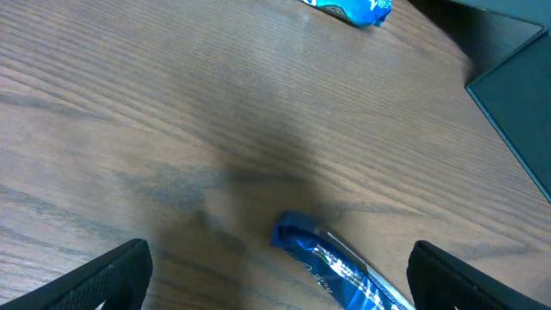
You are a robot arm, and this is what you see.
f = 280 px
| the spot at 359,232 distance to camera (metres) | 0.210 |
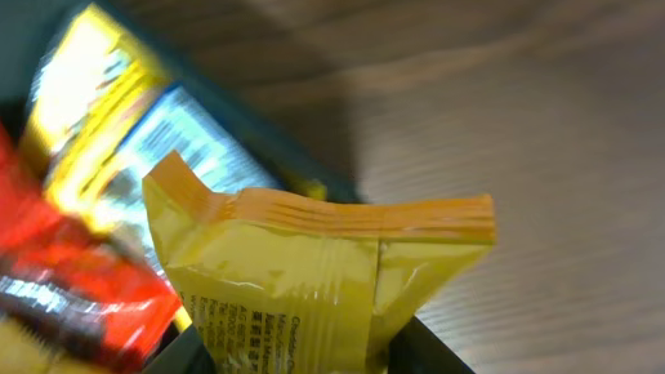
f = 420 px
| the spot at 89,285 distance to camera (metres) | 0.188 |
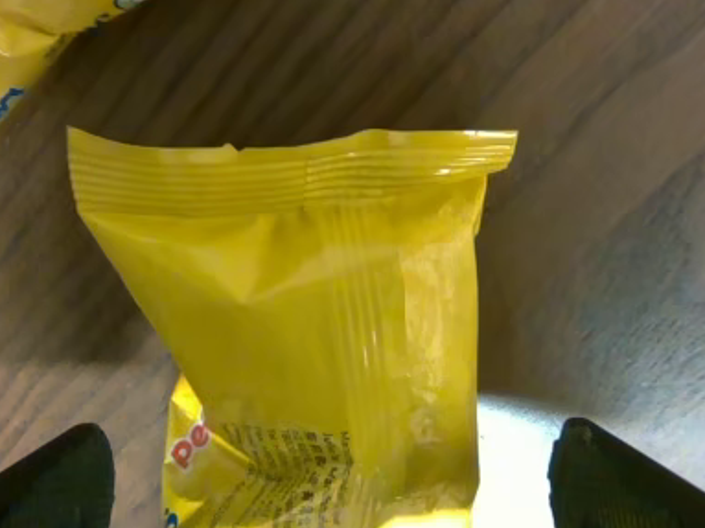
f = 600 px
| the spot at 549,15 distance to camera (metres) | 0.095 |
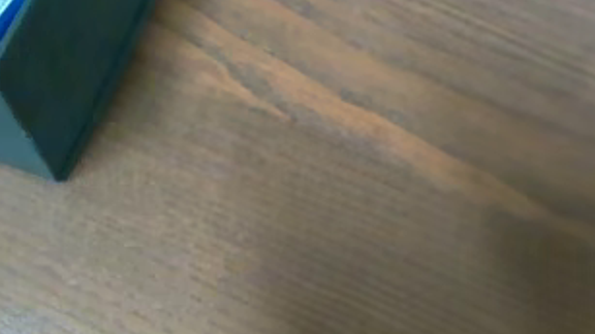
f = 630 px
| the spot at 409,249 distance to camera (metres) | 0.249 |
